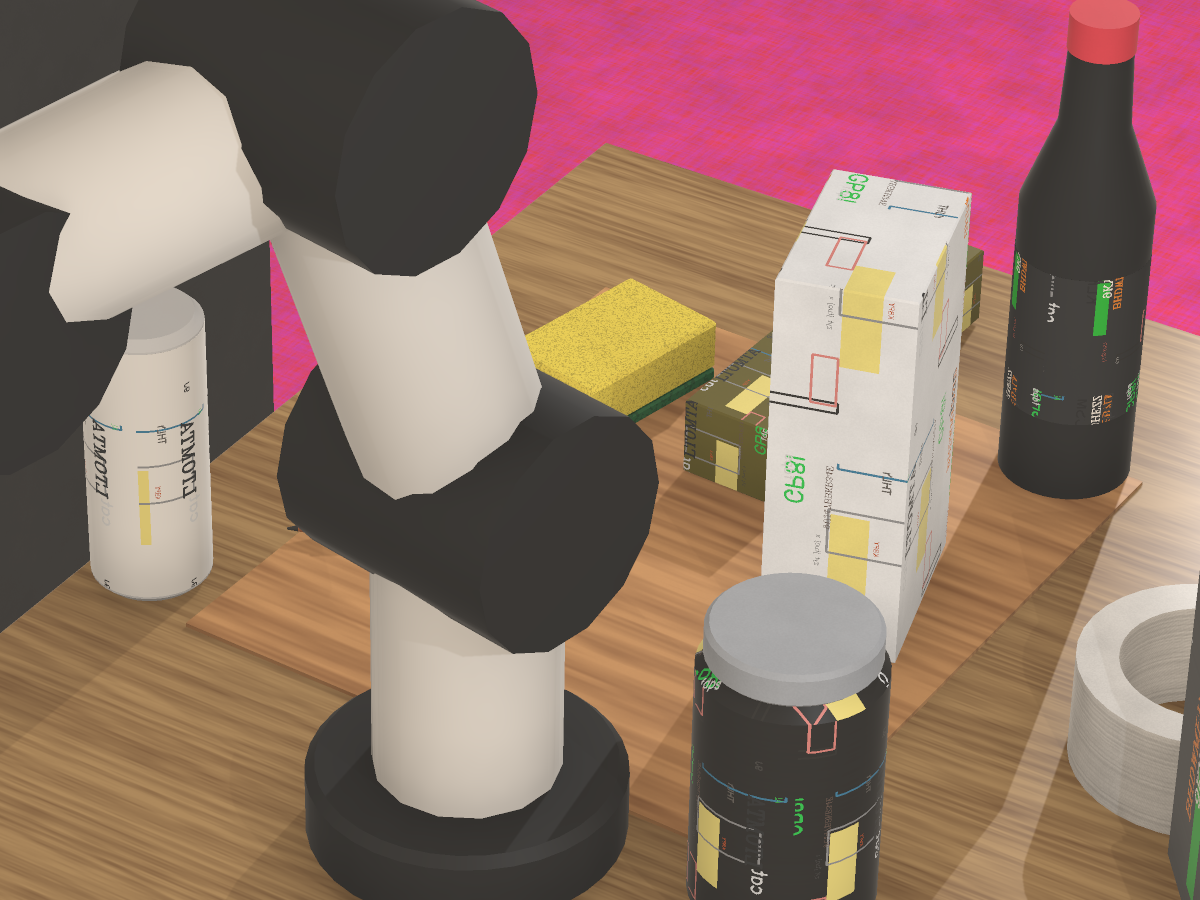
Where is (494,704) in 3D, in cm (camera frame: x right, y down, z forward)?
(-4.1, 9.8, 176.4)

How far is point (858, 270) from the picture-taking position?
1.86m

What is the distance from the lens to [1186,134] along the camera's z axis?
3.72 m

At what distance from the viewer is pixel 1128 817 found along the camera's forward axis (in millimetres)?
1857

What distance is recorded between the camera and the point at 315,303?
163.0 cm

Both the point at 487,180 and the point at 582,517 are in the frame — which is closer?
the point at 487,180

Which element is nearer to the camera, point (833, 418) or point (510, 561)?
point (510, 561)

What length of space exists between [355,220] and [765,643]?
0.905ft

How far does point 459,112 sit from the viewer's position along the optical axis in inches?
61.58

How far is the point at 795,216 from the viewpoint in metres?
2.25

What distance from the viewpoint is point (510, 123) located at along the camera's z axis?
5.211ft

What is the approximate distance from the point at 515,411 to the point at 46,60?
0.63 meters

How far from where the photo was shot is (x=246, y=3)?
5.110 ft

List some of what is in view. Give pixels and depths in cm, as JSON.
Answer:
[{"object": "can", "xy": [153, 458], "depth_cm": 192.5}, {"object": "jar", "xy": [788, 743], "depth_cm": 172.1}]

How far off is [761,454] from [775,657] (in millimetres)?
316

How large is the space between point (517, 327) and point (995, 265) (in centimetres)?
189.2

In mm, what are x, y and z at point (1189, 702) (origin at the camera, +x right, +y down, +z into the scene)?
(231, 99, 1788)

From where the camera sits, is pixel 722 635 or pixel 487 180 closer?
pixel 487 180
